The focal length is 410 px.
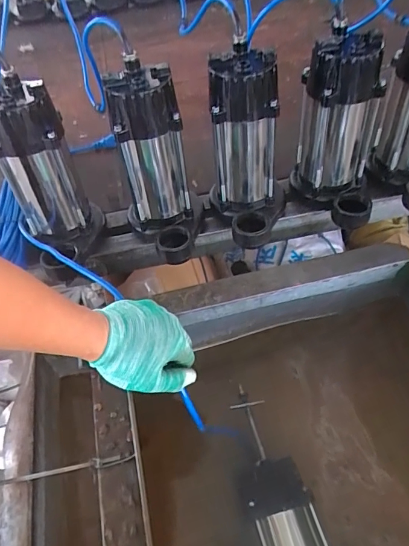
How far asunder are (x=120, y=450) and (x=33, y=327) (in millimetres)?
187

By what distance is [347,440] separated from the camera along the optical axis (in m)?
0.529

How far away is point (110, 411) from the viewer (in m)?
0.471

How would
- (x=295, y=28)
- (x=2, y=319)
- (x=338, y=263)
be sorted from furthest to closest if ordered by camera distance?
(x=295, y=28) > (x=338, y=263) > (x=2, y=319)

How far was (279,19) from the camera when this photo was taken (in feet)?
3.607

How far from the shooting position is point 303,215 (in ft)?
2.153

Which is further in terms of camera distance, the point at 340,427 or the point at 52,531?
the point at 340,427

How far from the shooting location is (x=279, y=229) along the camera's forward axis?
66.7 cm

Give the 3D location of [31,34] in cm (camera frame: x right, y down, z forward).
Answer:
(-49.7, -68.6, 116.6)

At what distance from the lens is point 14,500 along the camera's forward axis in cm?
42.7

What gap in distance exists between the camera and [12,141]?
497 millimetres

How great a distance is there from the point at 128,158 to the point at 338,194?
1.058 ft

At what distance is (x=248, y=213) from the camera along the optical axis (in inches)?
24.09

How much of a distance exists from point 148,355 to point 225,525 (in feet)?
0.943

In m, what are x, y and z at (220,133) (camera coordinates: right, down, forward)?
(0.022, -0.189, 0.552)

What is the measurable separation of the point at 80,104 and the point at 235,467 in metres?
0.811

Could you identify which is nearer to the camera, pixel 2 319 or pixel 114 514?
pixel 2 319

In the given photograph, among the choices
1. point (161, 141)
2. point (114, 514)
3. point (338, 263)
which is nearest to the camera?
point (114, 514)

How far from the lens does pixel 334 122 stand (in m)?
0.558

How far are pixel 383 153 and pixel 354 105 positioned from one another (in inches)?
6.01

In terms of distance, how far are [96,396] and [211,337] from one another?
0.646 ft

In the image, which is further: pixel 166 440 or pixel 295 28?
pixel 295 28

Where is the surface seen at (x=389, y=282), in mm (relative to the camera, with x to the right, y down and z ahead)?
(277, 14, 608)
